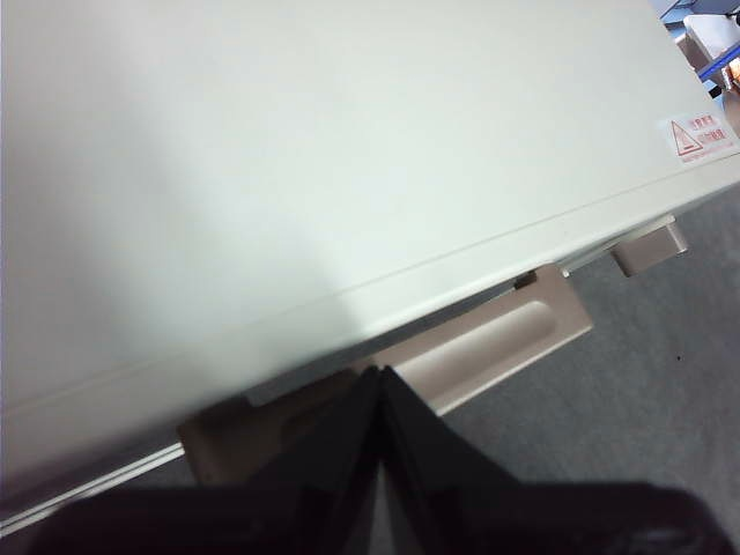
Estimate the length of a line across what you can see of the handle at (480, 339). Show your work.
True size ~ 2.4 cm
Endpoints: (466, 312), (502, 380)
Apparent size = sqrt((502 - 466)**2 + (380 - 312)**2) = 77 px
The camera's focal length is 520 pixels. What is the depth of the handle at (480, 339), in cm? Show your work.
Depth = focal length * true size / apparent size = 520 * 2.4 / 77 = 16.2 cm
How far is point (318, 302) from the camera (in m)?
0.136
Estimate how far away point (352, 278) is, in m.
0.142
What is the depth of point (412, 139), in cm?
16.8
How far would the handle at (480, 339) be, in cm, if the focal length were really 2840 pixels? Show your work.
Depth = focal length * true size / apparent size = 2840 * 2.4 / 77 = 88.5 cm
